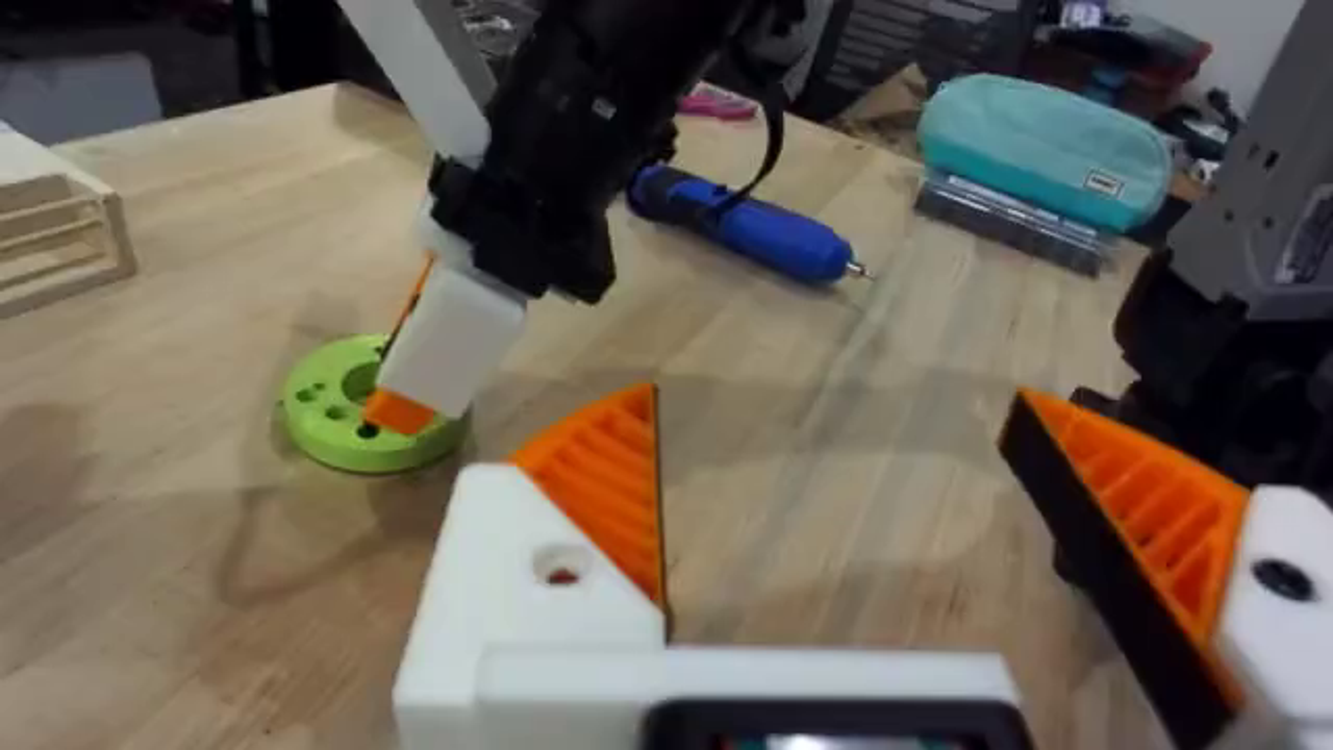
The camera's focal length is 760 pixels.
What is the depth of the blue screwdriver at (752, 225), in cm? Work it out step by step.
True size: about 4.2 cm
Endpoints: (742, 253), (762, 203)
Size in pixels = sqrt((762 - 742)^2 + (253 - 203)^2) = 54 px
Distance = focal length * true size / size in pixels = 760 * 4.2 / 54 = 59.1 cm
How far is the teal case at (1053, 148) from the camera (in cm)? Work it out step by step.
True size: about 23.9 cm
Endpoints: (929, 102), (1165, 191)
Size in pixels = sqrt((1165 - 929)^2 + (191 - 102)^2) = 252 px
Distance = focal length * true size / size in pixels = 760 * 23.9 / 252 = 72.1 cm
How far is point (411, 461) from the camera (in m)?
0.362
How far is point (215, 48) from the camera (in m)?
2.969
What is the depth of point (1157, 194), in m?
0.730
